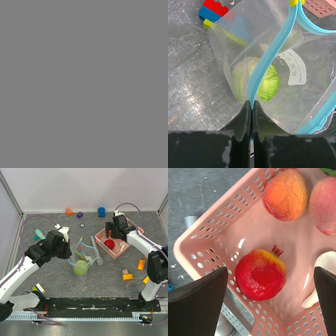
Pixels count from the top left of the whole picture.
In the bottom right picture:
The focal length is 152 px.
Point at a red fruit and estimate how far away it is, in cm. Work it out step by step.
Position in the image: (260, 274)
Opposite edges: (256, 249), (266, 300)
Apparent size = √((266 − 256)² + (300 − 249)²) = 52 px
Physical size ≈ 7.0 cm
Depth = focal length × physical size ÷ apparent size = 152 × 7.0 ÷ 52 = 20.5 cm
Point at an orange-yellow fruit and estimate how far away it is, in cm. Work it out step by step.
Position in the image: (285, 194)
Opposite edges: (267, 211), (305, 183)
Apparent size = √((305 − 267)² + (211 − 183)²) = 47 px
Physical size ≈ 6.0 cm
Depth = focal length × physical size ÷ apparent size = 152 × 6.0 ÷ 47 = 19.4 cm
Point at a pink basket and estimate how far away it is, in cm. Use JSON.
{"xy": [194, 252], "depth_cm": 19.7}
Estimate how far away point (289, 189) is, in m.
0.181
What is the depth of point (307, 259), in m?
0.251
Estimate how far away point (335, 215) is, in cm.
17.4
